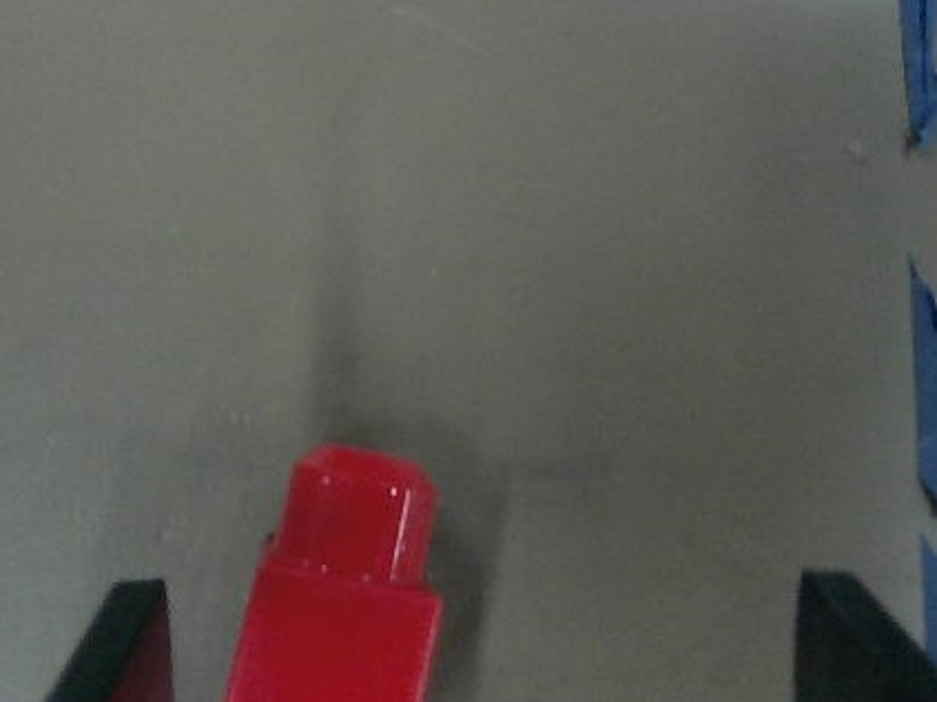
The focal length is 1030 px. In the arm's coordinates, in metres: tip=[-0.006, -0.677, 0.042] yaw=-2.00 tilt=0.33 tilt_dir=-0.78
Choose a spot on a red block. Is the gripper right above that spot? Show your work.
Red block: pixel (331, 669)
Going straight down, the gripper lands at: (438, 566)
Gap right in the image: about -0.022 m
Gap up in the image: about -0.012 m
Image right, in the arm's axes = (cos(yaw), sin(yaw)) = (cos(-2.00), sin(-2.00)) = (-0.416, -0.909)
Image up, in the arm's axes = (-sin(yaw), cos(yaw)) = (0.909, -0.416)
Move = gap right * image right + gap up * image up = -0.022 * (-0.416, -0.909) + (-0.012) * (0.909, -0.416) = (-0.002, 0.025) m
Target = tip + move = (-0.006, -0.677) + (-0.002, 0.025) = (-0.008, -0.652) m
Distance to move = sqrt((-0.002)^2 + 0.025^2) = 0.025 m
Lined up (within 0.02 m)? 0.025 >= 0.02, so no
